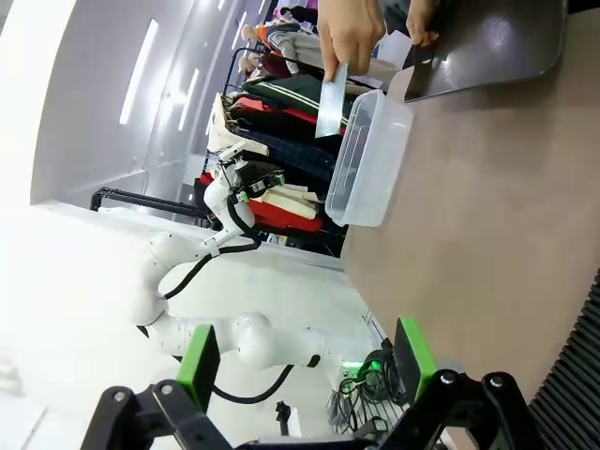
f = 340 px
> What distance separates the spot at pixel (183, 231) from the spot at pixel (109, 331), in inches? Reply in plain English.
The distance from the spot at pixel (183, 231) to the spot at pixel (109, 331) is 32.7 inches.
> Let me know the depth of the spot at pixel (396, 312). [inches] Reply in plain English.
The depth of the spot at pixel (396, 312) is 24.3 inches.
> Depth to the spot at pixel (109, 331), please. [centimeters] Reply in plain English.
The estimated depth of the spot at pixel (109, 331) from the camera is 187.8 centimeters.
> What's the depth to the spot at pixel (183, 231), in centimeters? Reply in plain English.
Along the camera's viewing axis, the spot at pixel (183, 231) is 210.7 centimeters out.
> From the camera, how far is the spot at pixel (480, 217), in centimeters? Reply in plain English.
The camera is separated from the spot at pixel (480, 217) by 43.4 centimeters.
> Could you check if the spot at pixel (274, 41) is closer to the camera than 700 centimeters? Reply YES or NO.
YES
